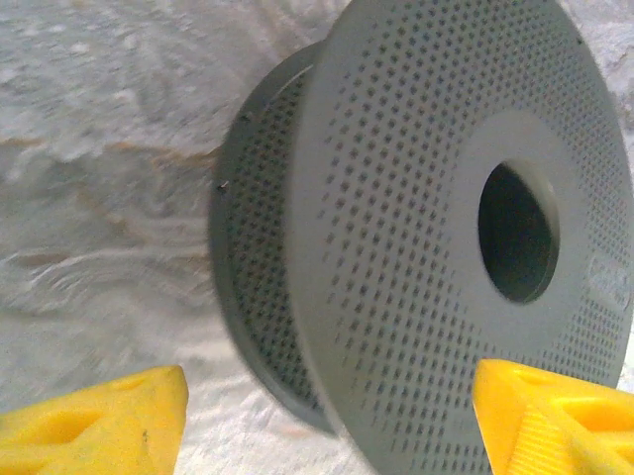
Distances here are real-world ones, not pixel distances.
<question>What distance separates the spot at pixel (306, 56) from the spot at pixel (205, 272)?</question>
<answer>about 10.3 centimetres</answer>
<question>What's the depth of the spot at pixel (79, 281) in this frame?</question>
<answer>about 12.3 centimetres</answer>
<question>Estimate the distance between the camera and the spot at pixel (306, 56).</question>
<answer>about 17.1 centimetres</answer>
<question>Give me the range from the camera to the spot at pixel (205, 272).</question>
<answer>about 14.5 centimetres</answer>
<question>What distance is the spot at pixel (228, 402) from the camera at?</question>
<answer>about 14.8 centimetres</answer>
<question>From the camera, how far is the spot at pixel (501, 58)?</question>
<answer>about 13.7 centimetres</answer>
